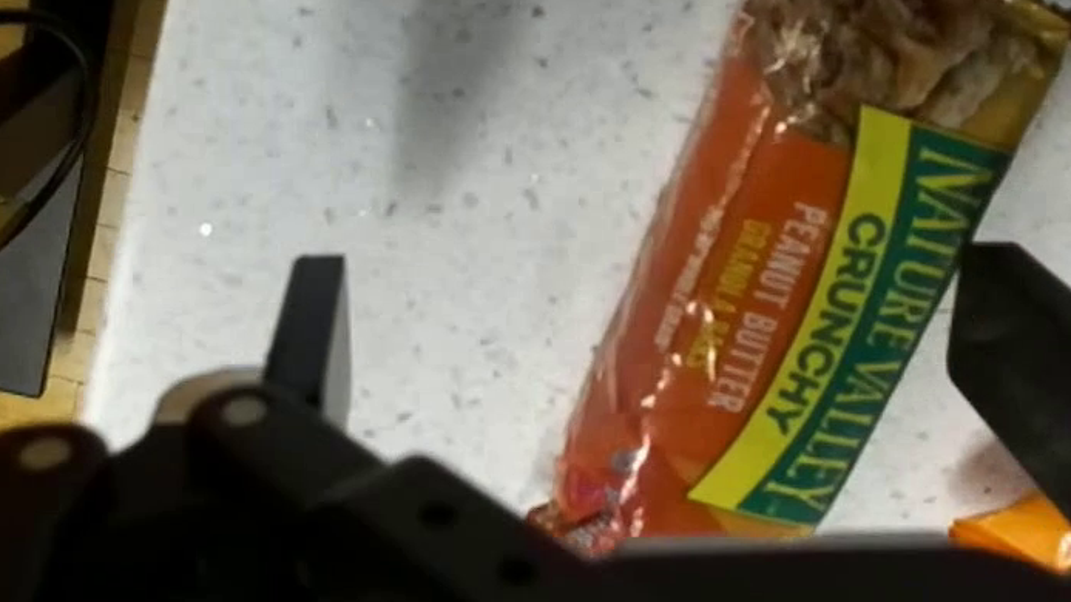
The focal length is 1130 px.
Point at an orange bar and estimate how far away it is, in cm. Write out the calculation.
Location: (784, 241)
Endpoints: (662, 196), (937, 302)
Span in pixels = √((937 − 662)² + (302 − 196)²) = 295 px
Real span ≈ 4.3 cm
Distance from the camera = focal length × real span ÷ span in pixels = 1130 × 4.3 ÷ 295 = 16.5 cm
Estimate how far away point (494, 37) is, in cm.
18.0
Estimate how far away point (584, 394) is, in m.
0.191
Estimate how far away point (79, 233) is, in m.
1.124
